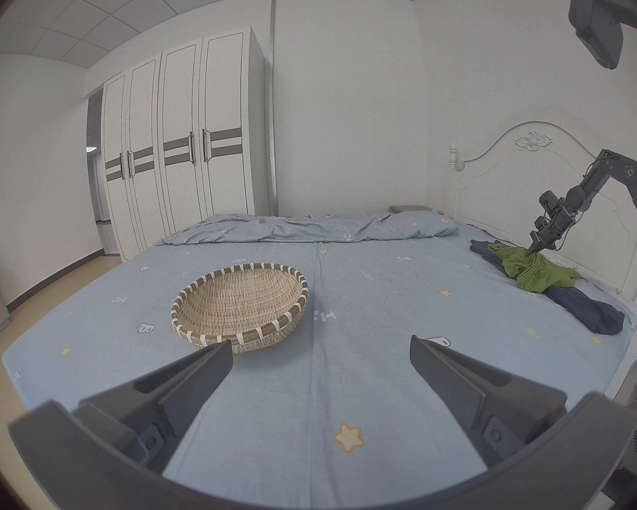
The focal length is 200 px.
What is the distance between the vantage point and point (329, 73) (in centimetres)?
140.6

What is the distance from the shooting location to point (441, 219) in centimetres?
99.9

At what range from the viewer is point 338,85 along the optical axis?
145.5 cm

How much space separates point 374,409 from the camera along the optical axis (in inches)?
8.65

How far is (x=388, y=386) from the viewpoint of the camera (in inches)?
9.92

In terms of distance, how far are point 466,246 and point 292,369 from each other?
0.912 m

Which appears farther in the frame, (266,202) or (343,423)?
(266,202)

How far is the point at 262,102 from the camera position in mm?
1413

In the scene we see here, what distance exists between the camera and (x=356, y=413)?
0.217 m

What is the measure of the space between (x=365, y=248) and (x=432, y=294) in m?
0.365

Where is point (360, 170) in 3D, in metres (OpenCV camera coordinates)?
(0.406, -0.816, 1.770)

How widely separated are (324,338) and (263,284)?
0.751ft

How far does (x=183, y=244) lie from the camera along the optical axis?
91.4cm

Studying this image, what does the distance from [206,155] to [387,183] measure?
162.3 cm

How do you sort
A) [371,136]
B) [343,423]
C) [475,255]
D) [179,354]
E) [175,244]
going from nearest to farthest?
1. [343,423]
2. [179,354]
3. [475,255]
4. [175,244]
5. [371,136]

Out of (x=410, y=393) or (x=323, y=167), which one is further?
(x=323, y=167)

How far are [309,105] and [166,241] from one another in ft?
5.348

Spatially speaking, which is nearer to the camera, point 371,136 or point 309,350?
point 309,350

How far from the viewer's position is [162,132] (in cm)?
111.2

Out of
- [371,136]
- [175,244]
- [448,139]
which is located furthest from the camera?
[371,136]

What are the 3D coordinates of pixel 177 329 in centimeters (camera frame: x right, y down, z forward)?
(-22.6, 12.1, 26.4)

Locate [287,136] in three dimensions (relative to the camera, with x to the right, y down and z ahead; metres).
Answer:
(-0.291, -1.103, 1.641)

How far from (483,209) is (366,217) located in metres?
0.802
